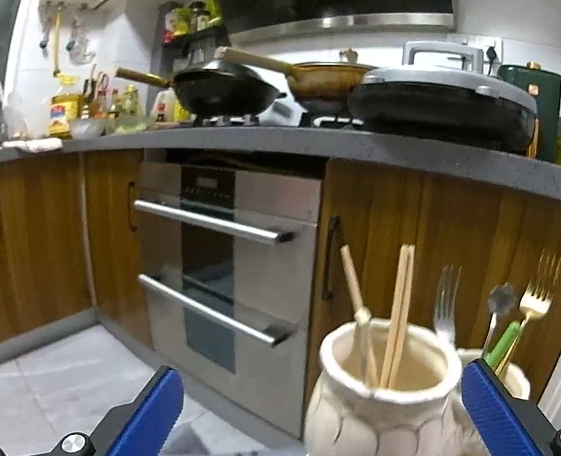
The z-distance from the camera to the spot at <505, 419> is 2.7 inches.
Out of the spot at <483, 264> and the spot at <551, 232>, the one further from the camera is the spot at <483, 264>.
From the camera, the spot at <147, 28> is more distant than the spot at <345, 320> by 37.0 inches.
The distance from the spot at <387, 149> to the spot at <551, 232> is 10.4 inches.
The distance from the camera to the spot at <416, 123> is 18.0 inches.
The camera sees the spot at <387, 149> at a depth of 19.2 inches.
